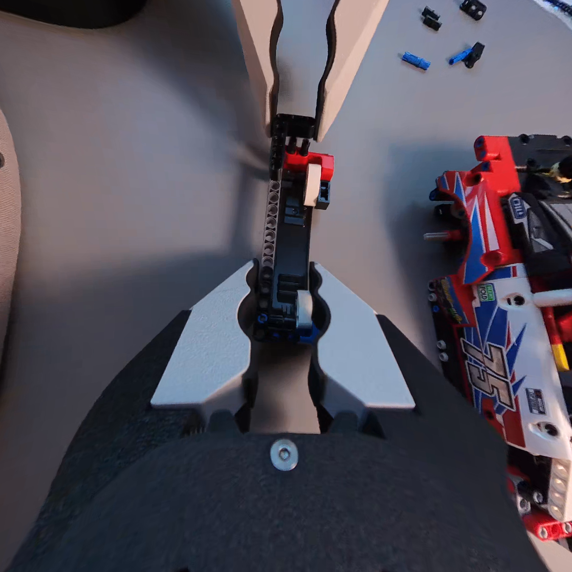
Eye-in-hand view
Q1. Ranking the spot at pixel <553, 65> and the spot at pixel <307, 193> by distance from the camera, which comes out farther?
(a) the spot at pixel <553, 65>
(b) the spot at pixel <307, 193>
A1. a

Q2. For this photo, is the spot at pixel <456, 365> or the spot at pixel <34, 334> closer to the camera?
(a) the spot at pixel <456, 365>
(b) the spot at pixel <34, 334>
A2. b

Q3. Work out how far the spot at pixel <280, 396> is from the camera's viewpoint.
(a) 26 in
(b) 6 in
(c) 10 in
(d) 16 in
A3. b

